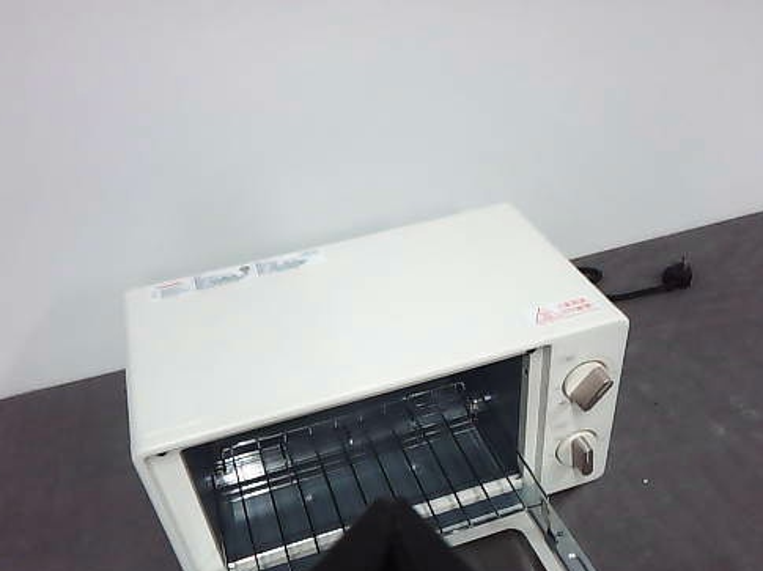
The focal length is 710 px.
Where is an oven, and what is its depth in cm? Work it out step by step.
Pixel: (364, 337)
Opposite edges: (131, 453), (611, 429)
Size in pixels = √((611 − 131)² + (453 − 429)²) = 481 px
Real size ≈ 37.3 cm
Depth = focal length × real size ÷ size in pixels = 710 × 37.3 ÷ 481 = 55.1 cm
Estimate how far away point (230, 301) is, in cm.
57.9
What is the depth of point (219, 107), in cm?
72.0
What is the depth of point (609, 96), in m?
0.841
